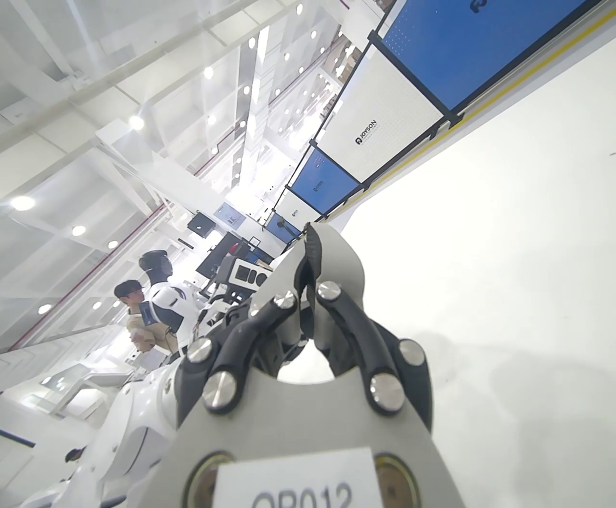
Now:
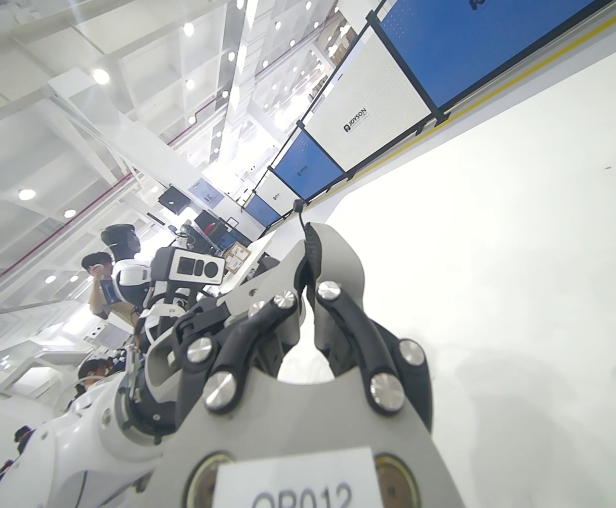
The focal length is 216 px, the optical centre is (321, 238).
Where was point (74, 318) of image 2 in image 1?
[116, 341]
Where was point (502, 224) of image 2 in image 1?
[510, 220]
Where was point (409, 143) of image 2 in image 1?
[424, 147]
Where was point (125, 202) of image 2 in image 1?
[159, 230]
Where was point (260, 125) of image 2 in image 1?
[275, 148]
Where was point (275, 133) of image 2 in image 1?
[291, 153]
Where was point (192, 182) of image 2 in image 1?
[216, 206]
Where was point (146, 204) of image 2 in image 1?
[177, 231]
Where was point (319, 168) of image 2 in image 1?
[335, 181]
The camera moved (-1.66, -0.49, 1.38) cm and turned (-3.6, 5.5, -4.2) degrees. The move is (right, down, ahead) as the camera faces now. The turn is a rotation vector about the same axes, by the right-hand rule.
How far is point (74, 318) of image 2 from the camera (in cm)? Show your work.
Match in image 1: (116, 341)
Lens distortion: small
With the camera's turn undone = (116, 341) rotated by (3.6, -5.5, 4.2) degrees = (72, 318)
Shift in x = 72 - 74 = -2 px, too small to triangulate
Depth by eye ~ 389.6 cm
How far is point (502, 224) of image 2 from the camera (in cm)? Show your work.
Match in image 1: (510, 220)
Lens distortion: small
With the camera's turn undone = (510, 220) rotated by (3.6, -5.5, 4.2) degrees = (478, 220)
Shift in x = 478 - 502 = -24 px
Pixels from centre = 478 - 321 = 157 px
Depth = (focal length * move right - pixels from centre * move ahead) / shift = (216 * (-1.66) - 157 * 1.38) / (-24) = (-358.56 - 216.66) / (-24) = -575.22 / (-24) = 24.0 cm
